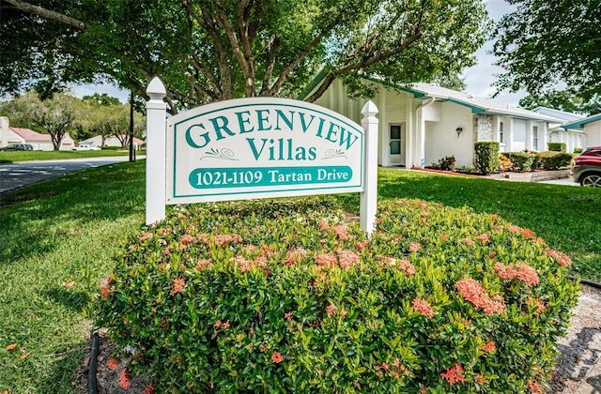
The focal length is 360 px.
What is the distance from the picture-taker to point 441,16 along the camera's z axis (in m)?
9.89

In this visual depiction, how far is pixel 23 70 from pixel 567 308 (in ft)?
52.0

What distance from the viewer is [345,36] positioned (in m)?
11.2

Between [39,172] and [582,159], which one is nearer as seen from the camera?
[582,159]

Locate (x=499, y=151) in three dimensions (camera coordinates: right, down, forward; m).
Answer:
(8.99, -2.06, 16.36)

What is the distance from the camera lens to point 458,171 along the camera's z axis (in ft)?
53.1

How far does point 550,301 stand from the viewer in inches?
73.7

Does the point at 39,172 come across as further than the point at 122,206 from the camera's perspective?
Yes

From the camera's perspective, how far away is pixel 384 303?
1675 mm

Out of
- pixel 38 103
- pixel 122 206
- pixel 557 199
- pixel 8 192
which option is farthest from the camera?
pixel 38 103

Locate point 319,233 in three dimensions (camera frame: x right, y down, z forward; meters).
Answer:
(0.14, 0.26, 2.59)

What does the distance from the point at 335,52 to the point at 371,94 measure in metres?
2.46

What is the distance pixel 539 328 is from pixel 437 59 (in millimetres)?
10333

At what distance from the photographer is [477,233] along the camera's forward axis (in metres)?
2.70

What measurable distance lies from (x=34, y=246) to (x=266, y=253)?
4058 mm

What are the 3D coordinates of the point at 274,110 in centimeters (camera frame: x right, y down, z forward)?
(-21, -71, 296)

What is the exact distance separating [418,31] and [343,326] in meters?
10.4

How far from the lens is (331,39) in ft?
37.6

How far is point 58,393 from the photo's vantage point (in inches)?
86.1

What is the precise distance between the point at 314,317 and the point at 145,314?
2.78 ft

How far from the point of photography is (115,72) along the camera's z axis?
11.1m

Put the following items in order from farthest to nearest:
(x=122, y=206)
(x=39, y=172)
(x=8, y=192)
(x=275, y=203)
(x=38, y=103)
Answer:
1. (x=38, y=103)
2. (x=39, y=172)
3. (x=8, y=192)
4. (x=122, y=206)
5. (x=275, y=203)

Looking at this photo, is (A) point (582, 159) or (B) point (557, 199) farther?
(A) point (582, 159)
